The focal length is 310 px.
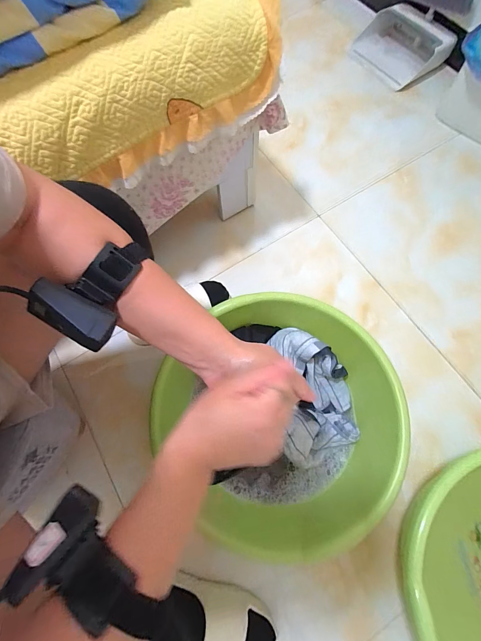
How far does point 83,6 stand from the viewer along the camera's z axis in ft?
1.325

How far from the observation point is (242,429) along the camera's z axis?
9.96 inches

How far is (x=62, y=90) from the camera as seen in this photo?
41.5 centimetres

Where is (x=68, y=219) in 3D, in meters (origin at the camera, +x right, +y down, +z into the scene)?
(-0.148, -0.086, 0.257)

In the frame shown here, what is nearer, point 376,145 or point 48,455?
point 48,455

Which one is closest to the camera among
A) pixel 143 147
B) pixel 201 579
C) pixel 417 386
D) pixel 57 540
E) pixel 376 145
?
pixel 57 540

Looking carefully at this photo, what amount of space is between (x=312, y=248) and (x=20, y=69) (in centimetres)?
66.2

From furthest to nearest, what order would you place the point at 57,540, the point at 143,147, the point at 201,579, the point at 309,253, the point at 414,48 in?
1. the point at 414,48
2. the point at 309,253
3. the point at 201,579
4. the point at 143,147
5. the point at 57,540

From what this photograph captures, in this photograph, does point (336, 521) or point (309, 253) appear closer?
point (336, 521)

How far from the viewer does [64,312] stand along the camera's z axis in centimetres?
24.4

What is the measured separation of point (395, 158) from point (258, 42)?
0.625 m

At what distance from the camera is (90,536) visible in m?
0.229

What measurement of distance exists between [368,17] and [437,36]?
25.5 cm

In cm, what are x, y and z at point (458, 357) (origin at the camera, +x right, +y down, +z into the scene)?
(50.9, 8.6, 73.6)

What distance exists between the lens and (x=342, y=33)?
1129 mm

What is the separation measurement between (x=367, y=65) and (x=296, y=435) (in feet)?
4.036

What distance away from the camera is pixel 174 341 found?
11.45 inches

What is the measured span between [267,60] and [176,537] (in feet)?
2.195

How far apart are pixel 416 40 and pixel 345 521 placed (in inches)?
56.98

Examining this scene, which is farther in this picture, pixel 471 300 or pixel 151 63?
pixel 471 300

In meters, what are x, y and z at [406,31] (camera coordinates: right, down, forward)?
(0.566, -0.991, 1.050)

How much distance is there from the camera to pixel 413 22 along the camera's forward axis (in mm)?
1026

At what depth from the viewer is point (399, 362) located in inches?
29.39
